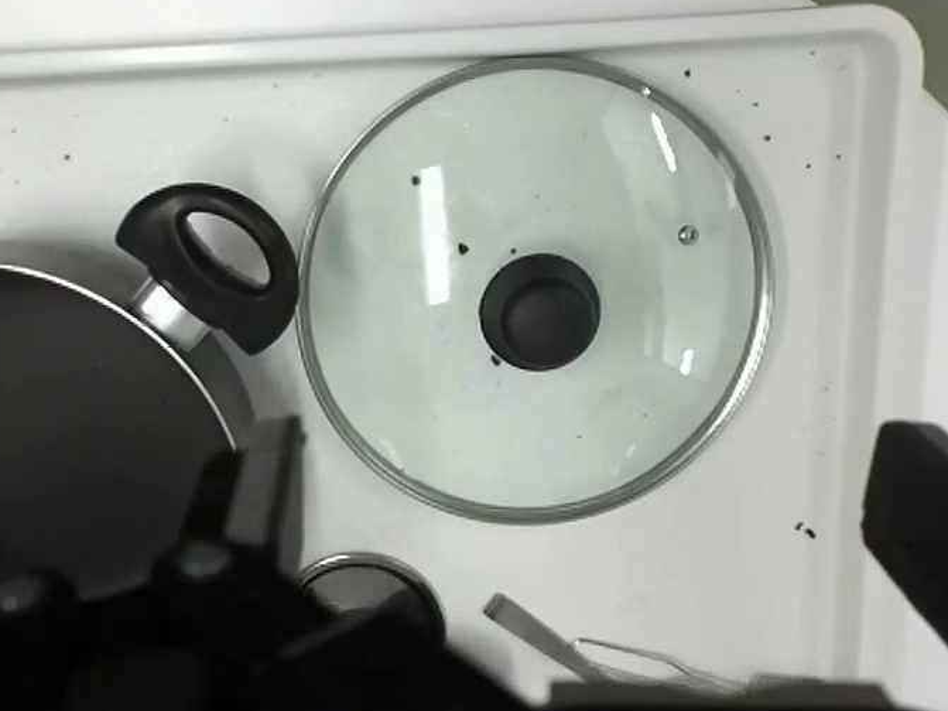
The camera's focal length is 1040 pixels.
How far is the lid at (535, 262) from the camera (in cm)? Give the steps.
Real size ≈ 24.9 cm
Edge pixels: (535, 57), (535, 522)
Size in the image = 522 − 57 = 465 px
Depth = focal length × real size / size in the image = 1040 × 24.9 / 465 = 55.7 cm
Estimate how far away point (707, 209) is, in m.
0.537
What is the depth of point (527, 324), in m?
0.525
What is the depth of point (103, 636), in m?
0.108
